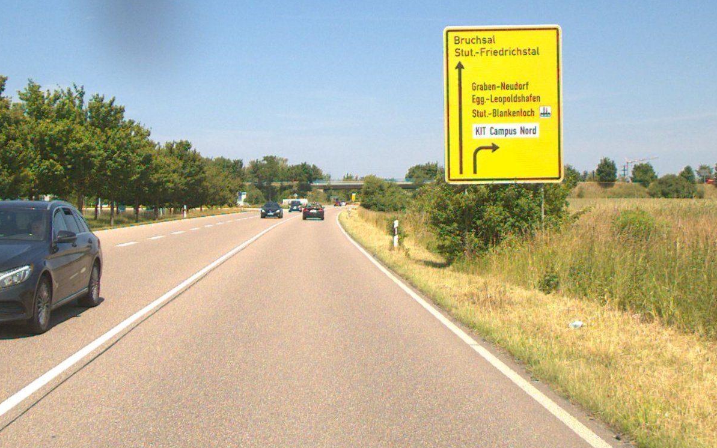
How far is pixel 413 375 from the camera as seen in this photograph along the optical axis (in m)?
8.56

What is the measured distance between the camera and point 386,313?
530 inches

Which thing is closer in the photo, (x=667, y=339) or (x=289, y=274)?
(x=667, y=339)

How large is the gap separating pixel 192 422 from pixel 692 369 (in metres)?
4.70

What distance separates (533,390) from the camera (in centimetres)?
811

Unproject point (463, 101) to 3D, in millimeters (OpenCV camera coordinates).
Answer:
(2455, -2749, 22913)

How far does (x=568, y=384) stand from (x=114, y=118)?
59.2m

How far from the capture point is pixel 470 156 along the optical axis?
75.3ft

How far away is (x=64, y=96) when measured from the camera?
209 feet

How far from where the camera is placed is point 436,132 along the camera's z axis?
2296 centimetres

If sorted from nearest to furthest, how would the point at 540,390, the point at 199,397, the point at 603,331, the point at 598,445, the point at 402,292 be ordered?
the point at 598,445 → the point at 199,397 → the point at 540,390 → the point at 603,331 → the point at 402,292

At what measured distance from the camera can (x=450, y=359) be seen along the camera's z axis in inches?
378

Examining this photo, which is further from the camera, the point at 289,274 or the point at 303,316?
the point at 289,274

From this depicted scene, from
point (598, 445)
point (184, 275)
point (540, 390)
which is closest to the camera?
point (598, 445)

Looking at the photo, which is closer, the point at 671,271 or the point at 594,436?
the point at 594,436

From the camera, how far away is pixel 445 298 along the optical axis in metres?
14.8

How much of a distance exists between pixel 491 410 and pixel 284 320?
5.50 metres

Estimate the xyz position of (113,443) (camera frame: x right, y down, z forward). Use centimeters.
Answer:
(-155, 133, 612)

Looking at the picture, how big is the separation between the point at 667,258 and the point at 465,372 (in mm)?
6042

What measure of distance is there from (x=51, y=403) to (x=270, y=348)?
3359 millimetres

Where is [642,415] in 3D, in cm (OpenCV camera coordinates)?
(194, 125, 679)

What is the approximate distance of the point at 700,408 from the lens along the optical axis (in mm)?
7155

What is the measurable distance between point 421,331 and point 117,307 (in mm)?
4611
